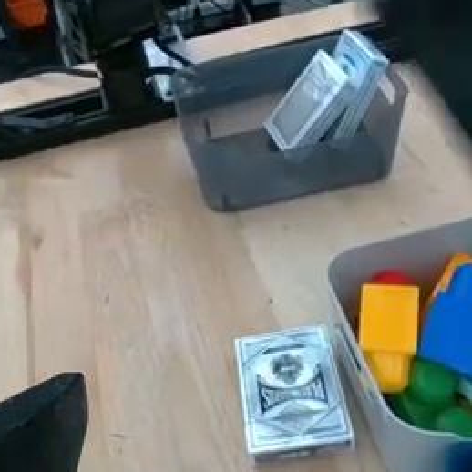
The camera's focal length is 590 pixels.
1. Which way, up or down in the image, would the dark grey bin at x=285, y=161 have to slide to end up at the white printed packet?
down
2. Is a finger opening of 30 millimeters wide enough for the white printed packet? Reply YES or NO.
NO
